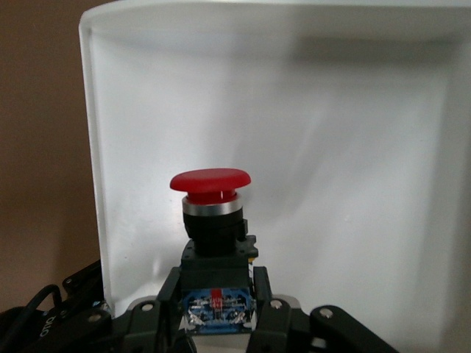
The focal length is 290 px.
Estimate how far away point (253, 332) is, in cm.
9.3
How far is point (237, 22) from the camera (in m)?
0.144
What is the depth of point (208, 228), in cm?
13.8
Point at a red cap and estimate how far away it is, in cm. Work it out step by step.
Pixel: (208, 187)
Edge pixels: (173, 189), (249, 183)
Size in the image = √((249 − 173)² + (189 − 183)²) = 76 px
Actual size ≈ 3.7 cm
Depth = focal length × actual size / size in the image = 290 × 3.7 / 76 = 14.1 cm
